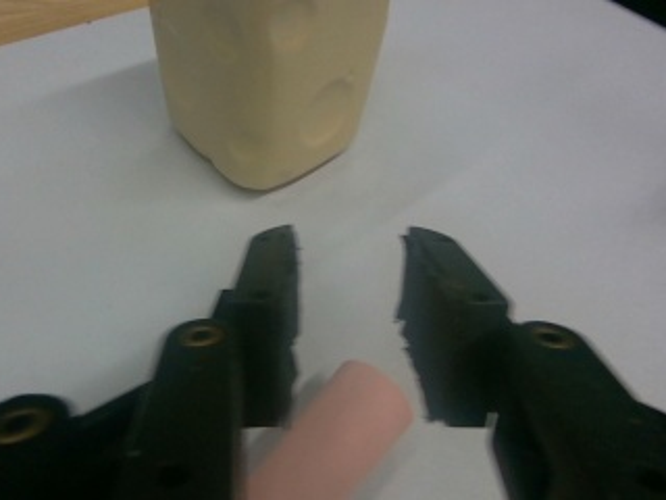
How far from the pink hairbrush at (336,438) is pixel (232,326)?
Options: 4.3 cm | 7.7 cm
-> 7.7 cm
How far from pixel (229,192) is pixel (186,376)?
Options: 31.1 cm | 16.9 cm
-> 16.9 cm
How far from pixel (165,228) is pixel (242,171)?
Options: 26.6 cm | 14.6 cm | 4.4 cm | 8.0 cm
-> 4.4 cm
